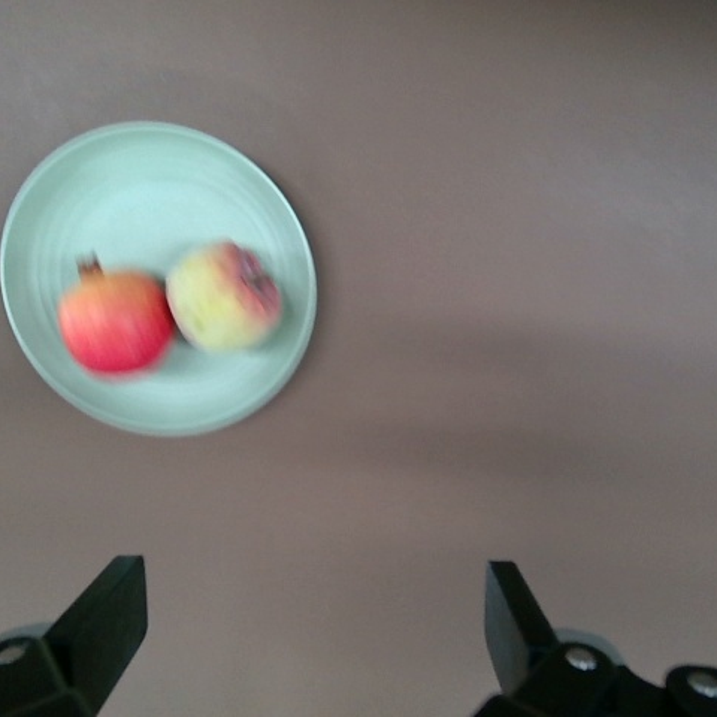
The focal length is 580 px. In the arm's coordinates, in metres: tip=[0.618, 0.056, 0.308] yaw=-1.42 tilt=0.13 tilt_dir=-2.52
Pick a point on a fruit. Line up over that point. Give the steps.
Fruit: at (224, 298)
Spot straight below the gripper: (319, 348)
Offset right in the image ≈ -0.061 m
Offset up in the image ≈ 0.051 m
Image right, in the arm's axes = (cos(yaw), sin(yaw)) = (cos(-1.42), sin(-1.42)) = (0.150, -0.989)
Image up, in the arm's axes = (-sin(yaw), cos(yaw)) = (0.989, 0.150)
Move = offset right × image right + offset up × image up = -0.061 × (0.150, -0.989) + 0.051 × (0.989, 0.150) = (0.041, 0.068) m
Target = tip + move = (0.618, 0.056) + (0.041, 0.068) = (0.659, 0.124) m
Length of the move = √(0.041² + 0.068²) = 0.079 m
Lined up already (within 0.02 m)? 0.079 ≥ 0.02, so no
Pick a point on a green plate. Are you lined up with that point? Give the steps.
Green plate: at (135, 193)
Spot straight below the gripper: (319, 348)
Offset right in the image ≈ -0.132 m
Offset up in the image ≈ 0.122 m
Image right, in the arm's axes = (cos(yaw), sin(yaw)) = (cos(-1.42), sin(-1.42)) = (0.150, -0.989)
Image up, in the arm's axes = (-sin(yaw), cos(yaw)) = (0.989, 0.150)
Move = offset right × image right + offset up × image up = -0.132 × (0.150, -0.989) + 0.122 × (0.989, 0.150) = (0.101, 0.149) m
Target = tip + move = (0.618, 0.056) + (0.101, 0.149) = (0.719, 0.205) m
Length of the move = √(0.101² + 0.149²) = 0.180 m
Lined up (within 0.02 m)? 0.180 ≥ 0.02, so no
